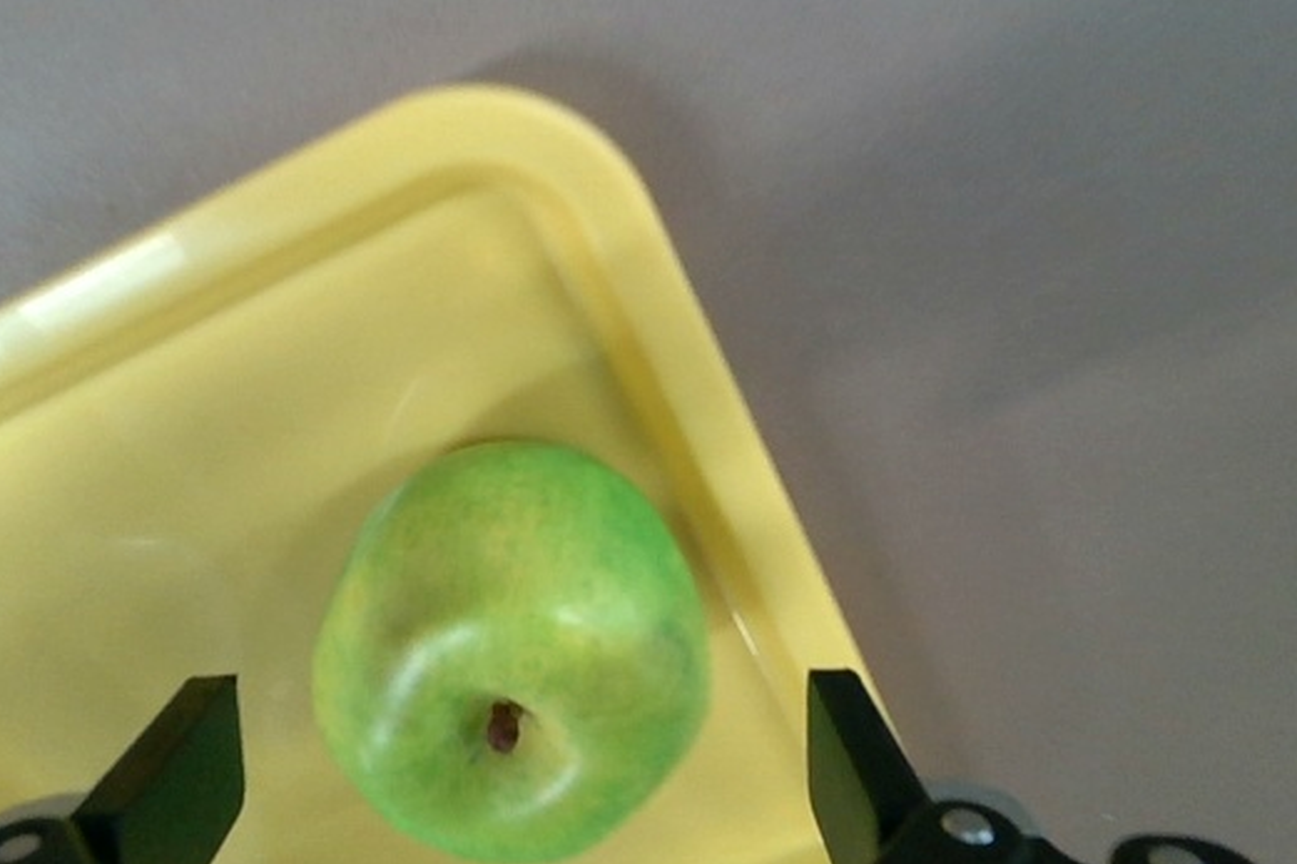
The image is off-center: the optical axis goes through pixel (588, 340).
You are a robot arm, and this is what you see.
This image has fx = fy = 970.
If the camera's axes are x right, y up, z forward, what are the coordinates of the apple relative to the camera, in m? -> (-0.013, -0.056, 0.174)
